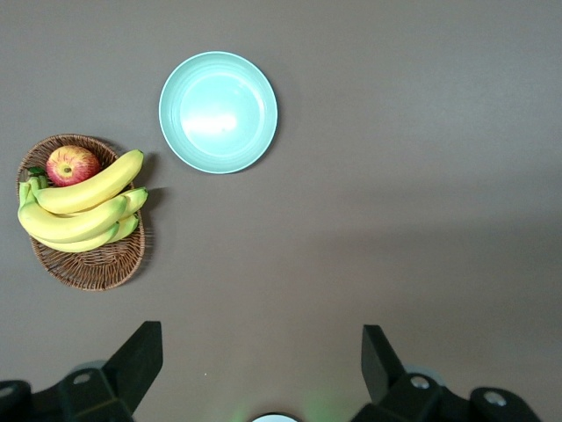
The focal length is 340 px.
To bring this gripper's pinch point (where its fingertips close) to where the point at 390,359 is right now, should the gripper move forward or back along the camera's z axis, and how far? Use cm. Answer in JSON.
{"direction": "back", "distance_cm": 4.6}

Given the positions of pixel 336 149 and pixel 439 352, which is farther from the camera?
pixel 439 352

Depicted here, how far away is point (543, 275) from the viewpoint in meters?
0.647

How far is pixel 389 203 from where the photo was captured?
62.0 centimetres

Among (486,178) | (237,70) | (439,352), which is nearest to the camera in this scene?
(237,70)

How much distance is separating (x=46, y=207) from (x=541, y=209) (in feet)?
2.799

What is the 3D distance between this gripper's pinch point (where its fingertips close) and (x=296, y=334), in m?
0.532

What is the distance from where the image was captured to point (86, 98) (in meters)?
0.583

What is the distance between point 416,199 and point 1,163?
749 mm

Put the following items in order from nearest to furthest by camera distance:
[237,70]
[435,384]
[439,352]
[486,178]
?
[435,384]
[237,70]
[486,178]
[439,352]

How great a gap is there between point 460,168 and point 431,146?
68 mm

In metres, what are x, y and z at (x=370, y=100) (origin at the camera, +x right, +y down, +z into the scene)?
(0.149, -0.197, 0.587)

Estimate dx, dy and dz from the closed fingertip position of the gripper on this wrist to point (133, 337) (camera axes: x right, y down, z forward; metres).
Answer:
(-0.049, -0.014, -0.032)

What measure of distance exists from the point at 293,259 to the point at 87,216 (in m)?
0.351

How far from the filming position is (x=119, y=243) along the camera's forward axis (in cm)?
61.9

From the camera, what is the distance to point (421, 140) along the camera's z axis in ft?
1.967

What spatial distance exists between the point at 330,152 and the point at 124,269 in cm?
42.8

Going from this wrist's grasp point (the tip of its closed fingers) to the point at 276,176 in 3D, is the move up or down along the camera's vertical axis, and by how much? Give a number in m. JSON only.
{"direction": "up", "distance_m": 0.131}

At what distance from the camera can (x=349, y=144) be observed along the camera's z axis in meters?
0.600

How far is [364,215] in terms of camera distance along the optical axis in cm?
62.4

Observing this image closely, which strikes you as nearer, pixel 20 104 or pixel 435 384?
pixel 435 384

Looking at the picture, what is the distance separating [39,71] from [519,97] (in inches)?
32.60

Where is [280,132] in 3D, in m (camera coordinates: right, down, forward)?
(-0.006, -0.144, 0.596)

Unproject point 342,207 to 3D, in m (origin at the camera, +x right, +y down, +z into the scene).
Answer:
(0.106, -0.014, 0.620)

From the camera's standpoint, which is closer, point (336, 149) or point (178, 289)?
point (336, 149)

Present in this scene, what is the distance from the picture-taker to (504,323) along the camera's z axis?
2.179 ft

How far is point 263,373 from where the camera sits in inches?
26.79
